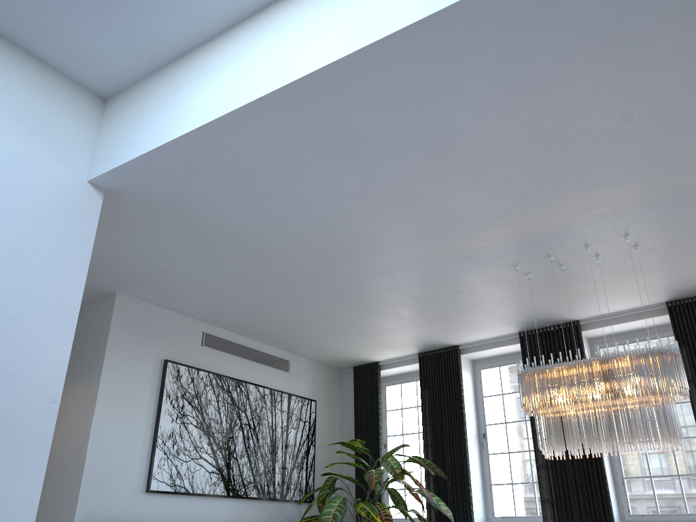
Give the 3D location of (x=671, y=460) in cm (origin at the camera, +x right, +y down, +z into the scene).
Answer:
(328, 227, 610)

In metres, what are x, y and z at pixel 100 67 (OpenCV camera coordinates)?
(-1.70, -1.16, 4.12)

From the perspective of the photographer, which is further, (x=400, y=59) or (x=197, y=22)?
(x=197, y=22)

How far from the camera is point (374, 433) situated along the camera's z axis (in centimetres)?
806

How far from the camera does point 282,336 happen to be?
7342 mm

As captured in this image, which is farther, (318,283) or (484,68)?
(318,283)

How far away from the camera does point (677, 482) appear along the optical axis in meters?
6.00

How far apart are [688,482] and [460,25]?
541cm

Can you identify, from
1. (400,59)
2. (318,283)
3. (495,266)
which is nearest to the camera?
(400,59)

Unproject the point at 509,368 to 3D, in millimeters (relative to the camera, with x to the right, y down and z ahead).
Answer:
(2033, 1652, 7583)

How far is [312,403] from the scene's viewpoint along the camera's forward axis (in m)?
8.10

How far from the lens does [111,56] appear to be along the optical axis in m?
4.03

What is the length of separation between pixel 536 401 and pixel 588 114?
2.52 m

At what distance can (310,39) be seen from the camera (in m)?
3.26

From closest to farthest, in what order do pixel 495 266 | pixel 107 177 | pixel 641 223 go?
pixel 107 177
pixel 641 223
pixel 495 266

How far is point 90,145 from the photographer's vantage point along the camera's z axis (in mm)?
4225

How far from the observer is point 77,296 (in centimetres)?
385

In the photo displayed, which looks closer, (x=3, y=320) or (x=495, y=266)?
(x=3, y=320)

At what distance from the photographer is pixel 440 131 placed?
3.60 m

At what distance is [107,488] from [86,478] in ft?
0.77

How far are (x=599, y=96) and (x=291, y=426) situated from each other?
5758 millimetres

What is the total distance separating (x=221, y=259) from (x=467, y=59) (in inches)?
119

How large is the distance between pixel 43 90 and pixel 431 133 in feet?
8.51
